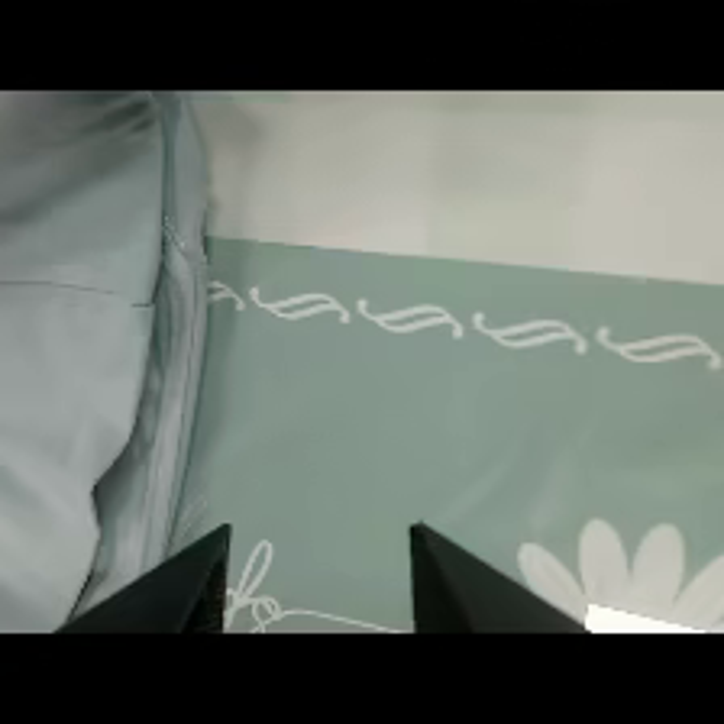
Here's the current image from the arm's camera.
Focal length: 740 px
the surface at (350, 473) camera distance = 25.0 cm
depth at the surface at (231, 172) = 22.8 cm
distance from camera to the surface at (551, 434) = 22.4 cm
range to the surface at (56, 521) = 30.0 cm
